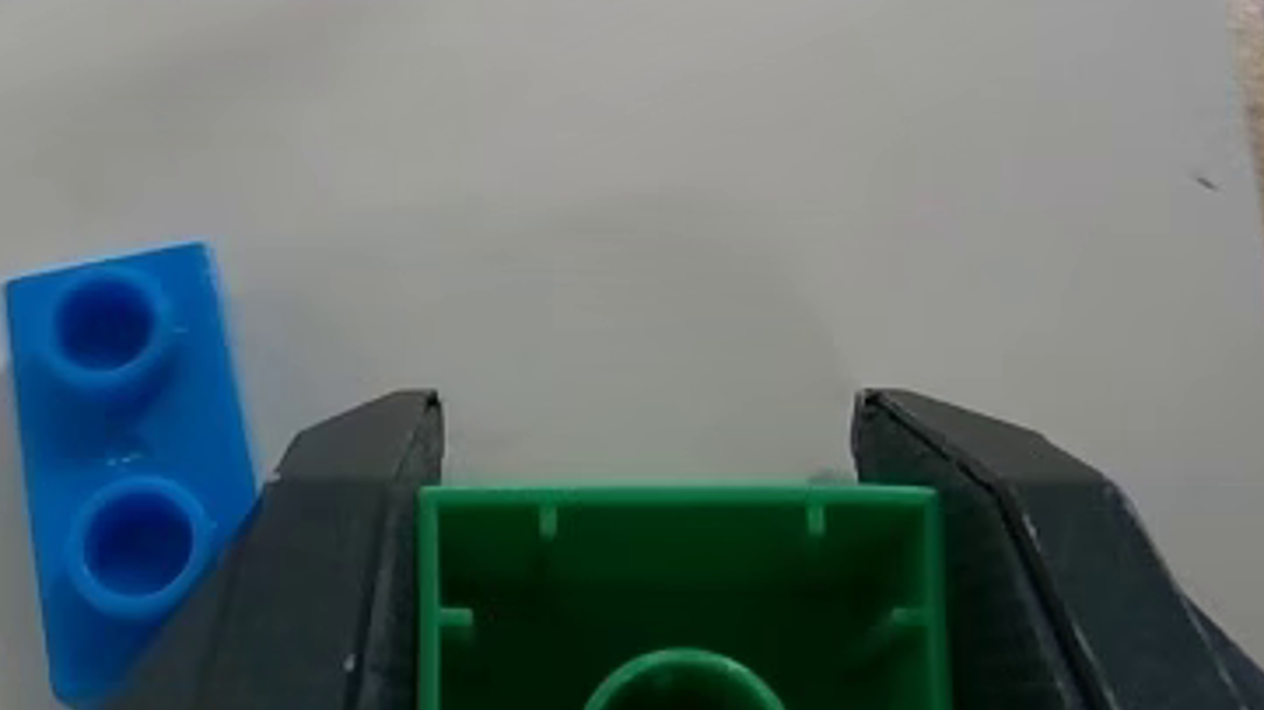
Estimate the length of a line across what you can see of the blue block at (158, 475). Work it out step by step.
Real size: about 1.6 cm
Endpoints: (24, 494), (250, 463)
Size in pixels = sqrt((250 - 24)^2 + (494 - 463)^2) = 228 px
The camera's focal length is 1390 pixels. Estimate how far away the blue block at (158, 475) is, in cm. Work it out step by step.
Depth = focal length * real size / size in pixels = 1390 * 1.6 / 228 = 9.8 cm
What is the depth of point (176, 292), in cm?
10.6
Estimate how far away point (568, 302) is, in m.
0.116
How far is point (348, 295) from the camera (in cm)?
11.6
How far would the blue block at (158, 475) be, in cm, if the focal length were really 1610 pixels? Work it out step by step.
Depth = focal length * real size / size in pixels = 1610 * 1.6 / 228 = 11.3 cm
